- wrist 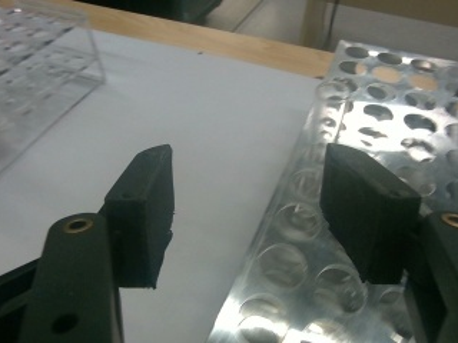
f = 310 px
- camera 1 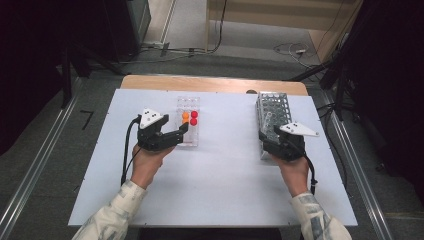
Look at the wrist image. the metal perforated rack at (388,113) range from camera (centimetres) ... 19.1
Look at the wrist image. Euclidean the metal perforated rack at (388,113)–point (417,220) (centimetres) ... 13.6
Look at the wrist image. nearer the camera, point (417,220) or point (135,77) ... point (417,220)
